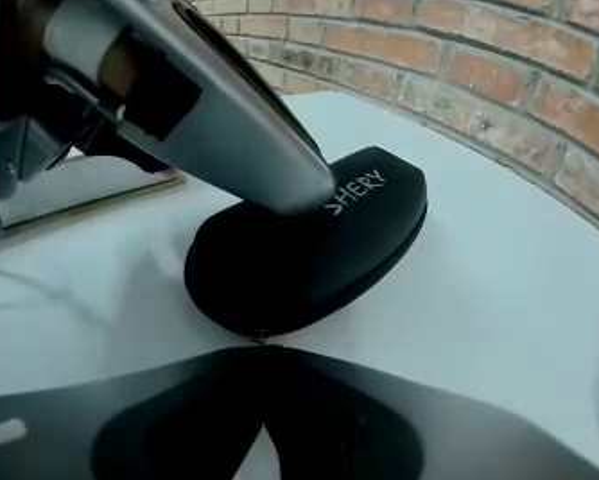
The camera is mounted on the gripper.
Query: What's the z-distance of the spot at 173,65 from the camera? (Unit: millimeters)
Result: approx. 51 millimeters
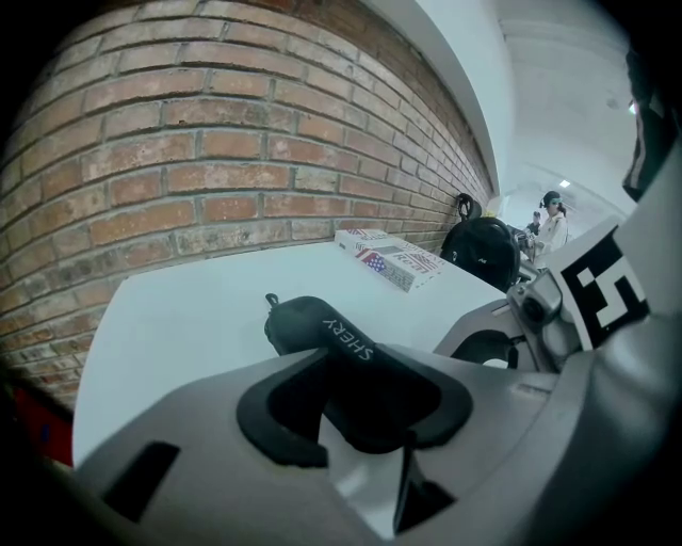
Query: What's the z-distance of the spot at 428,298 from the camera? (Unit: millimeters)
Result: approx. 285 millimeters
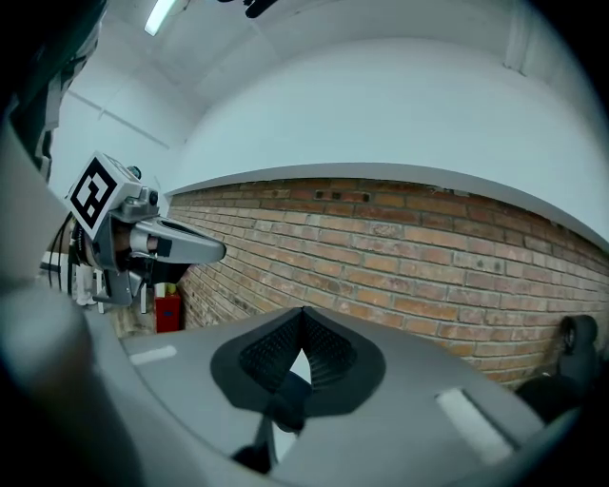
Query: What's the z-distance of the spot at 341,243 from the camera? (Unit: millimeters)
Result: approx. 518 millimeters
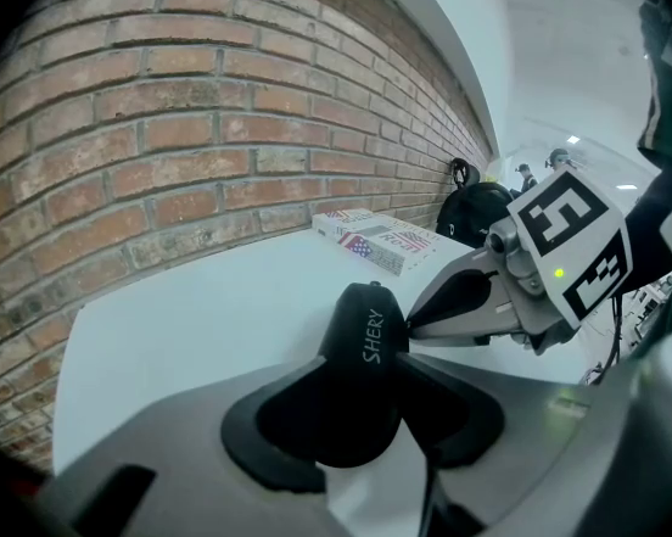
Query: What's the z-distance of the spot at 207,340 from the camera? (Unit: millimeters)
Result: approx. 173 millimeters
